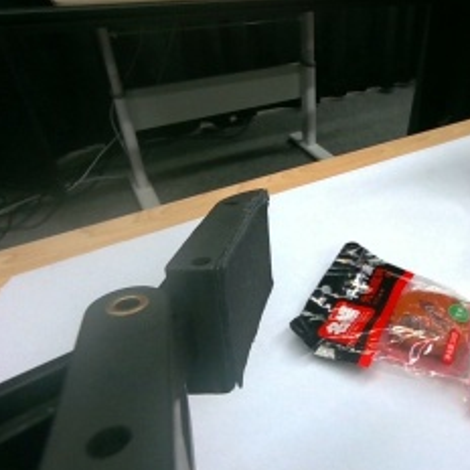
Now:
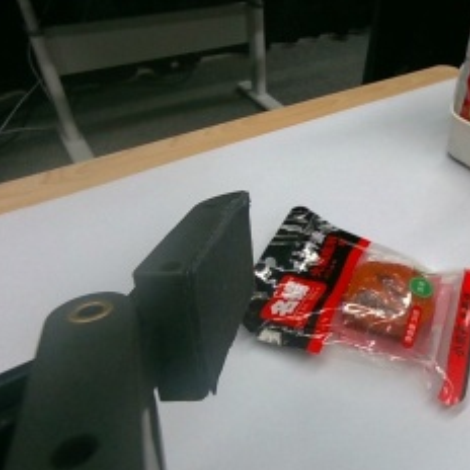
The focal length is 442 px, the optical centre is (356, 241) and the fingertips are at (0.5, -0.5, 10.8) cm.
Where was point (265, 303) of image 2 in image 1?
[322, 324]
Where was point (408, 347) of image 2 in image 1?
[447, 365]
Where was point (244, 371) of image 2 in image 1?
[301, 382]
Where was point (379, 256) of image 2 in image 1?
[422, 286]
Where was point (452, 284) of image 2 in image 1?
out of view
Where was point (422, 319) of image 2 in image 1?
[460, 340]
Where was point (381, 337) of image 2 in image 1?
[424, 355]
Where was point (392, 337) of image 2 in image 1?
[433, 356]
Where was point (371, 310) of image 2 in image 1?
[414, 332]
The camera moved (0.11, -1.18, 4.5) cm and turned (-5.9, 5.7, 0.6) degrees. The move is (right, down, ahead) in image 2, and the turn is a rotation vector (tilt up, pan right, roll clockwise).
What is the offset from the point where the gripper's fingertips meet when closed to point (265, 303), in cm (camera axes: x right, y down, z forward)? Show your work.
Match in image 1: (322, 324)
Lens distortion: small
With the camera's turn undone = (322, 324) rotated by (5.9, -5.7, -0.6) degrees = (279, 279)
Parallax in y = 279 − 303 = -24 px
Pixels from centre = 279 − 241 = 38 px
Depth = (focal length × move down − pixels from centre × move ahead) ÷ parallax = (442 × (-1.18) − 38 × 4.5) ÷ (-24) = (-521.56 − 171) ÷ (-24) = -692.56 ÷ (-24) = 28.9 cm
Right of the camera = (x − centre x) × depth ÷ focal length = (265 − 356) × 28.9 ÷ 442 = -6.0 cm
Down from the camera = (y − centre y) × depth ÷ focal length = (303 − 241) × 28.9 ÷ 442 = 4.1 cm
From the fingertips = (right, down, depth) − fingertips = (-6.0, 4.1, 28.9) − (0.5, -0.5, 10.8) = (-6.5, 4.6, 18.1) cm
Would the fingertips close on that exact spot? no
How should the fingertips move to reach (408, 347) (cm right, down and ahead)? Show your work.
Match in image 1: (447, 365)
Lens distortion: small
With the camera's turn undone = (447, 365) rotated by (5.9, -5.7, -0.6) degrees = (401, 315)
Parallax in y = 315 − 347 = -32 px
Pixels from centre = 315 − 241 = 74 px
Depth = (focal length × move down − pixels from centre × move ahead) ÷ parallax = (442 × (-1.18) − 74 × 4.5) ÷ (-32) = (-521.56 − 333) ÷ (-32) = -854.56 ÷ (-32) = 26.7 cm
Right of the camera = (x − centre x) × depth ÷ focal length = (408 − 356) × 26.7 ÷ 442 = 3.1 cm
Down from the camera = (y − centre y) × depth ÷ focal length = (347 − 241) × 26.7 ÷ 442 = 6.4 cm
From the fingertips = (right, down, depth) − fingertips = (3.1, 6.4, 26.7) − (0.5, -0.5, 10.8) = (2.6, 6.9, 15.9) cm
Would the fingertips close on that exact spot? no
